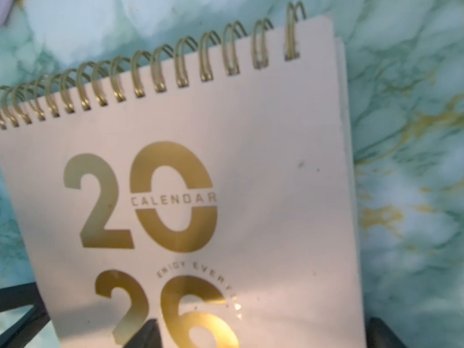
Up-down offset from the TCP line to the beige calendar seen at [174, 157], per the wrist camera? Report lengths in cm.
Up 4.8 centimetres
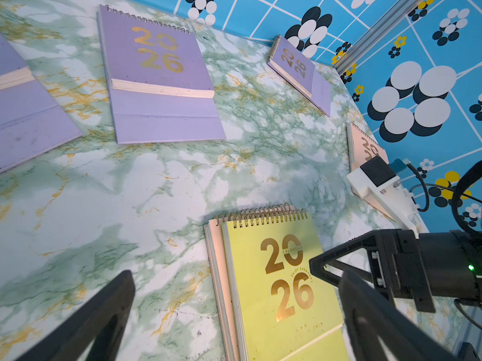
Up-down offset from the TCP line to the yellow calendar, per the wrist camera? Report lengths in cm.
Down 15.9 centimetres
